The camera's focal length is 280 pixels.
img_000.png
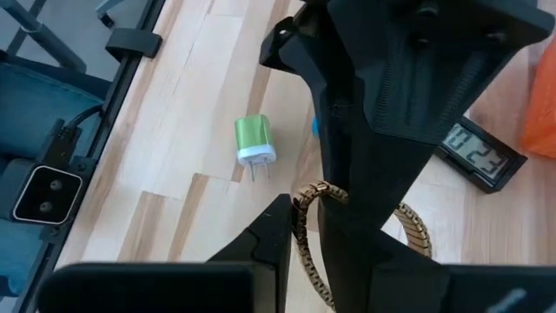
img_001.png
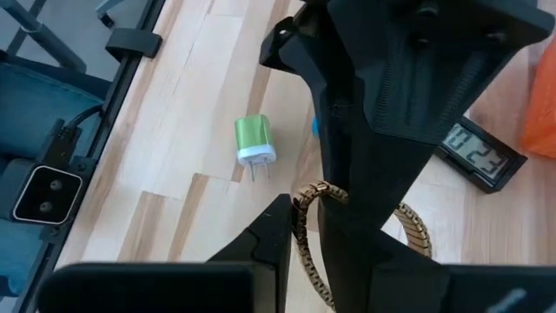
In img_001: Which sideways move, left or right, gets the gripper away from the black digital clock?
left
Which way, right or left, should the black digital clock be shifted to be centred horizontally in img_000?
left
